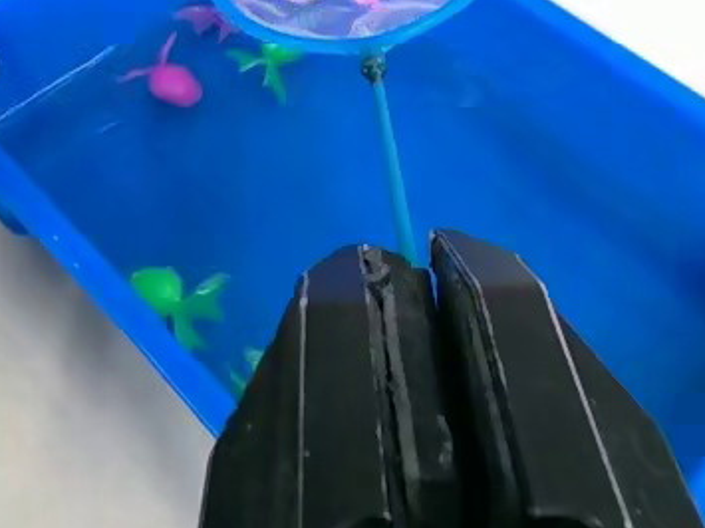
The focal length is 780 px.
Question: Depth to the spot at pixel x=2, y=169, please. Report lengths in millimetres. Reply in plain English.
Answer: The spot at pixel x=2, y=169 has a depth from the camera of 263 mm.

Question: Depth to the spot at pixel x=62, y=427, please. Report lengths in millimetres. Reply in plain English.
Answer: The spot at pixel x=62, y=427 has a depth from the camera of 293 mm.

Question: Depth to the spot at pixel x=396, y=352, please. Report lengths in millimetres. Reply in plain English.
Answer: The spot at pixel x=396, y=352 has a depth from the camera of 69 mm.

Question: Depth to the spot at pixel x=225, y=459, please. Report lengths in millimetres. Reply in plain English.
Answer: The spot at pixel x=225, y=459 has a depth from the camera of 63 mm.

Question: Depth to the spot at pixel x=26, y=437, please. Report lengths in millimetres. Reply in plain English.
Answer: The spot at pixel x=26, y=437 has a depth from the camera of 291 mm.

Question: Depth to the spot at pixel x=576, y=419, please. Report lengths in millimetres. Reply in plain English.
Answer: The spot at pixel x=576, y=419 has a depth from the camera of 62 mm.

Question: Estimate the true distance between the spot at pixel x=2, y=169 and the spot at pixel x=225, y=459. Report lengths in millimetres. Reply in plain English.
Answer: The straight-line distance between the spot at pixel x=2, y=169 and the spot at pixel x=225, y=459 is 232 mm.

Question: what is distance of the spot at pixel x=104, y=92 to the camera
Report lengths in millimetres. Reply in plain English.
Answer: The spot at pixel x=104, y=92 sits 339 mm from the camera.

